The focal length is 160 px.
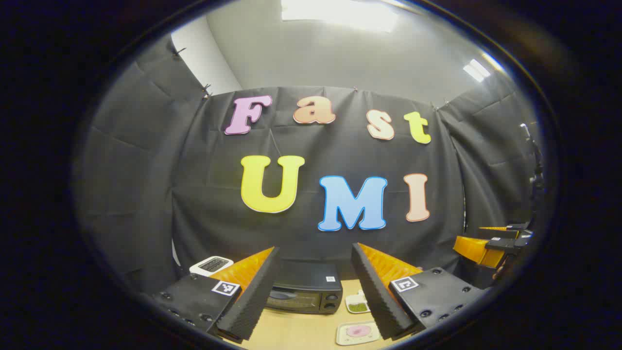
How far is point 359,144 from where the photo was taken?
0.83 meters

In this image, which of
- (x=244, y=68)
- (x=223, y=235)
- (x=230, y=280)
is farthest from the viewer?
(x=244, y=68)

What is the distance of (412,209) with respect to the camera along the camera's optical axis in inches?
29.19

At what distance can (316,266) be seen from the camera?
1.935 ft

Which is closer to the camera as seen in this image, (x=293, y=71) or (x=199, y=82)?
(x=199, y=82)

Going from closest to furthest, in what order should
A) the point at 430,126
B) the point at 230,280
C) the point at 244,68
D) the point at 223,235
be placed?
the point at 230,280 → the point at 223,235 → the point at 430,126 → the point at 244,68

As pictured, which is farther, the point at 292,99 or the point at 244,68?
the point at 244,68

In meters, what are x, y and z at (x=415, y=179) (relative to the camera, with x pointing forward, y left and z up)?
(0.773, -0.621, -0.008)

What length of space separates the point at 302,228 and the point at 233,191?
431mm

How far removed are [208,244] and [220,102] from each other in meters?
1.12

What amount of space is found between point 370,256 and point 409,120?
109.1cm

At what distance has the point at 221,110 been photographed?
0.88m

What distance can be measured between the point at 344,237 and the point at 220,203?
2.285 feet

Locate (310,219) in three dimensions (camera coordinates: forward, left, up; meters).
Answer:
(0.752, 0.002, -0.236)

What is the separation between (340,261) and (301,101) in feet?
3.62

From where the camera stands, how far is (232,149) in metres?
0.83

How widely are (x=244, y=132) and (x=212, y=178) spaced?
36.8 centimetres

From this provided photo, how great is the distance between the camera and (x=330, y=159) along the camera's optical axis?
2.675 feet

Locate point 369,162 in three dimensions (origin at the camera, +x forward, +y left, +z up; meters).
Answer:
(0.807, -0.324, 0.099)

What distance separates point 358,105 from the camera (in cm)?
88.5

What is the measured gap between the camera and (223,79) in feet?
5.13

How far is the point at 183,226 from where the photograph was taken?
2.224 feet
